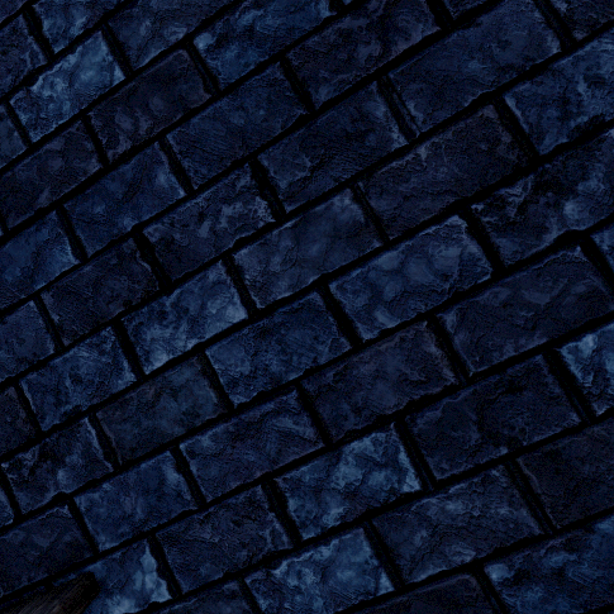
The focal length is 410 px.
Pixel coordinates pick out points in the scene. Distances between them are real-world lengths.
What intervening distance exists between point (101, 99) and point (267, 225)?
1.99 feet

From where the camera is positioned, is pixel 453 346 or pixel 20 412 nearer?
pixel 453 346

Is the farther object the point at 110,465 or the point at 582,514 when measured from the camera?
the point at 110,465

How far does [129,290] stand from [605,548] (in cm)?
130

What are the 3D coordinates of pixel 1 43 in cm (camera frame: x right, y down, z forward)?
(-91, -78, 111)

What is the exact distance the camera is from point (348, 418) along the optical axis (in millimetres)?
1037

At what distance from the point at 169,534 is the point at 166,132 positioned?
110 centimetres

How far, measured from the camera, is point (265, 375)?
1062 mm

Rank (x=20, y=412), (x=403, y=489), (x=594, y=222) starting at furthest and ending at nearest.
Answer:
(x=20, y=412) > (x=403, y=489) > (x=594, y=222)

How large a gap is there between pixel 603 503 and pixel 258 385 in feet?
2.69

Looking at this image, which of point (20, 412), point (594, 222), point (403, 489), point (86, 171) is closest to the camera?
point (594, 222)

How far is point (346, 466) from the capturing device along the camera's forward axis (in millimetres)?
1047

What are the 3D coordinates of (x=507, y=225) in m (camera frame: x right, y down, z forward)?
(0.46, -0.19, 0.95)

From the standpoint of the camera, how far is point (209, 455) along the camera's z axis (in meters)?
1.10

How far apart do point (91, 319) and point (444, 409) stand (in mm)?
968

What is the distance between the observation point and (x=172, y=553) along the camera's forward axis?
1.14 meters

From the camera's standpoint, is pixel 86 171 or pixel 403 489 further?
pixel 86 171

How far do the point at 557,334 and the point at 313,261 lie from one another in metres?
0.58

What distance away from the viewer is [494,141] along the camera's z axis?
3.06 ft

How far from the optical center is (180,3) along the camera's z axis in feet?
3.34

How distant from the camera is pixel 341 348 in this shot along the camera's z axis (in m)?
1.03

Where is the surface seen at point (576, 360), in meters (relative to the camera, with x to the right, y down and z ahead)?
(0.60, 0.11, 0.95)

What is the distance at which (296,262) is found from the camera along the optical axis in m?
1.03
